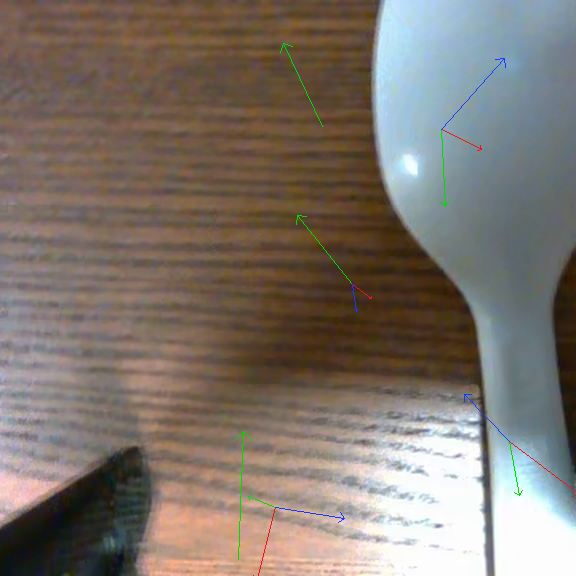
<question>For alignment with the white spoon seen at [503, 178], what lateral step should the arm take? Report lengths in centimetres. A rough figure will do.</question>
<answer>2 cm right</answer>
